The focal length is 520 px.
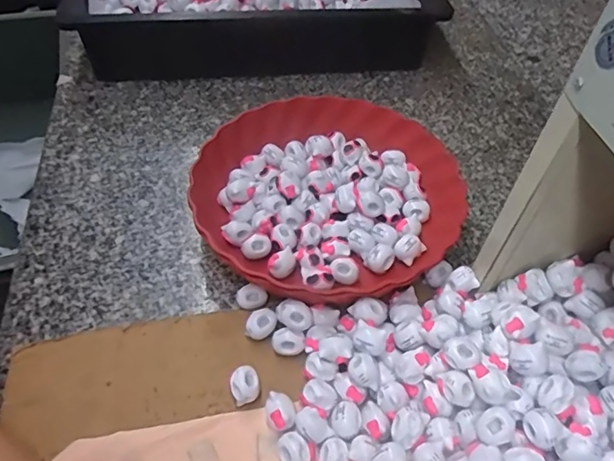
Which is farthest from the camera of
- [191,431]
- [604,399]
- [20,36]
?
[20,36]

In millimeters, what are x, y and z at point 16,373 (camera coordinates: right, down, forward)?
(-212, 103, 398)

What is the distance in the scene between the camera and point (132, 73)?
2.008ft

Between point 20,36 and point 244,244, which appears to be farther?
point 20,36

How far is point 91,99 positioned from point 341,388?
1.412ft

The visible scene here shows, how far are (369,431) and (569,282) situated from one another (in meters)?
0.18

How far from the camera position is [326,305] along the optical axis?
0.42 metres

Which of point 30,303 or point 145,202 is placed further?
point 145,202

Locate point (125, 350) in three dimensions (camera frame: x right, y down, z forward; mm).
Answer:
(-139, 91, 412)

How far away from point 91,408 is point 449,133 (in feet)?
1.48

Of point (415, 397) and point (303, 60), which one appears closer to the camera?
point (415, 397)

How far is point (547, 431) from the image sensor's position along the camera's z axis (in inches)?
12.57

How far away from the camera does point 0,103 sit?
884 millimetres

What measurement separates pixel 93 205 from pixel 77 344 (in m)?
0.14

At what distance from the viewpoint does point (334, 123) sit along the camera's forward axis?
55.4 centimetres

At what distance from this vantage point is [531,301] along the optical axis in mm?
393

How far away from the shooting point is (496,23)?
75.1 centimetres

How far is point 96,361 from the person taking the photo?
1.330 ft

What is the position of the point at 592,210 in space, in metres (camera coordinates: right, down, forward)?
(0.223, -0.016, 0.400)

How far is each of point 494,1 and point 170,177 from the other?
0.59 metres

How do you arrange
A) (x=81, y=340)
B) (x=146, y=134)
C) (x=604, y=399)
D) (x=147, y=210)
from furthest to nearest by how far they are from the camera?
1. (x=146, y=134)
2. (x=147, y=210)
3. (x=81, y=340)
4. (x=604, y=399)

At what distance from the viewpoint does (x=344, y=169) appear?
51.8 centimetres

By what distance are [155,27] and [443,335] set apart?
433mm
